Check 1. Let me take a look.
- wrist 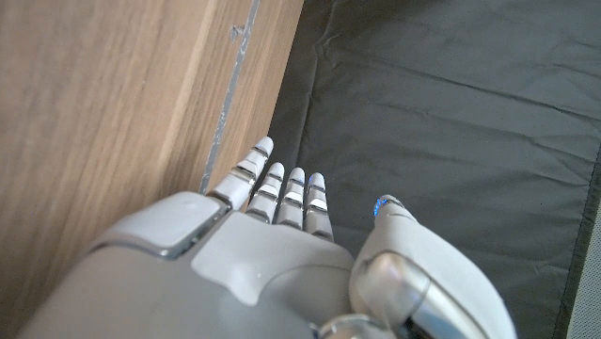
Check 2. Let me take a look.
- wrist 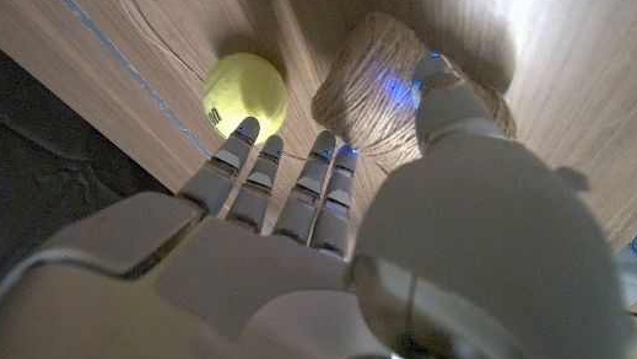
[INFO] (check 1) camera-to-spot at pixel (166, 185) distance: 177 mm
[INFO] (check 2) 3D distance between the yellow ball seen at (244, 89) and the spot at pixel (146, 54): 157 mm
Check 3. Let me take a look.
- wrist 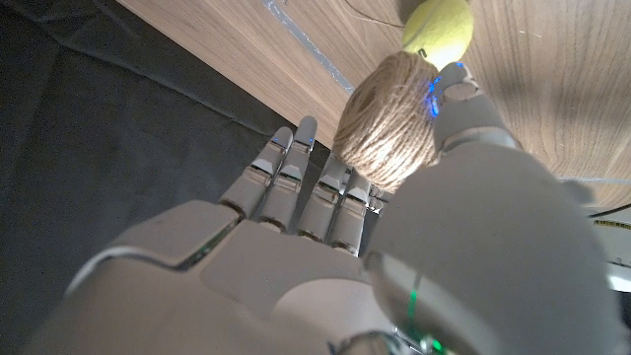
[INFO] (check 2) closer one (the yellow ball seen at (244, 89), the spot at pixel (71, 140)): the yellow ball seen at (244, 89)
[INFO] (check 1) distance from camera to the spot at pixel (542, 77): 525 mm
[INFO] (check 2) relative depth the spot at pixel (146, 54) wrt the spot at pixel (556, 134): 74 mm
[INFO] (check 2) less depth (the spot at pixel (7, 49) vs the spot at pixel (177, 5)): the spot at pixel (177, 5)
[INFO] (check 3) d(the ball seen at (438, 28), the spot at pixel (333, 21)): 140 mm
